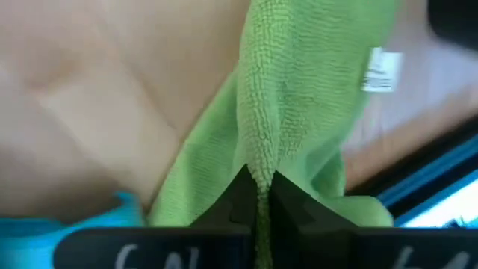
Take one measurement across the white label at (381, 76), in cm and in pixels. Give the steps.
Real size ≈ 2.9 cm
Edges: (377, 92), (388, 52)
Size in the image = √((388 − 377)² + (92 − 52)²) = 41 px
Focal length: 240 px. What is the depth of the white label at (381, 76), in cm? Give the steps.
Depth = focal length × real size / size in the image = 240 × 2.9 / 41 = 17.0 cm
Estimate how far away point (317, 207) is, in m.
0.066
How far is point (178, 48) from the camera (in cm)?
12.5
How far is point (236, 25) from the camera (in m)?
0.129
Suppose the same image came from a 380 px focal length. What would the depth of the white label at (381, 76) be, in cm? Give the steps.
Depth = focal length × real size / size in the image = 380 × 2.9 / 41 = 26.9 cm
